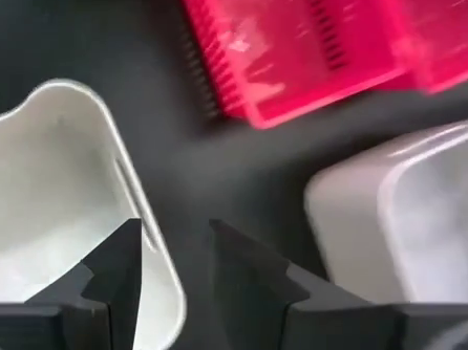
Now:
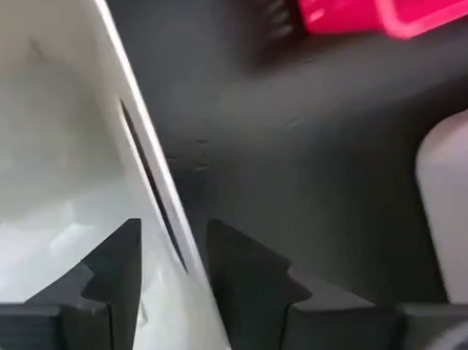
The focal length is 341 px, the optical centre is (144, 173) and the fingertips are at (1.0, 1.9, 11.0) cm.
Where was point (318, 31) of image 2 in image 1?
[232, 116]
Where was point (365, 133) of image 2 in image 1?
[269, 181]
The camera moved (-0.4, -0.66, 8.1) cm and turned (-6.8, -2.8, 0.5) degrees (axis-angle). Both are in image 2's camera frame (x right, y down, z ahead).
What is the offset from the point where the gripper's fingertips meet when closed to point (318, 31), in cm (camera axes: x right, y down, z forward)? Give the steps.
In image 1: (232, 116)
Lens distortion: small
Without the rotation = (232, 116) rotated by (6.8, 2.8, -0.5) degrees = (252, 71)
Disparity in x = 252 - 318 = -66 px
Pixels from centre = 252 - 144 = 108 px
Depth = (focal length * move right - pixels from centre * move ahead) / disparity = (341 * (-0.4) - 108 * 8.1) / (-66) = (-136.4 - 874.8) / (-66) = -1011.2 / (-66) = 15.3 cm
Right of the camera ≈ 7.9 cm
Down from the camera ≈ -6.5 cm
Offset = (right, down, depth) - fingertips = (7.9, -6.5, 15.3) - (1.0, 1.9, 11.0) = (6.9, -8.4, 4.3) cm
Between the fingers? no
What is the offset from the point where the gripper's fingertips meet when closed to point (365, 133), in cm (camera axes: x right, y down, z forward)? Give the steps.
In image 1: (269, 181)
Lens distortion: small
Without the rotation = (269, 181) rotated by (6.8, 2.8, -0.5) degrees = (289, 139)
Disparity in x = 289 - 365 = -76 px
Pixels from centre = 289 - 144 = 145 px
Depth = (focal length * move right - pixels from centre * move ahead) / disparity = (341 * (-0.4) - 145 * 8.1) / (-76) = (-136.4 - 1174.5) / (-76) = -1310.9 / (-76) = 17.2 cm
Right of the camera ≈ 11.3 cm
Down from the camera ≈ -2.1 cm
Offset = (right, down, depth) - fingertips = (11.3, -2.1, 17.2) - (1.0, 1.9, 11.0) = (10.3, -4.0, 6.2) cm
Between the fingers? no
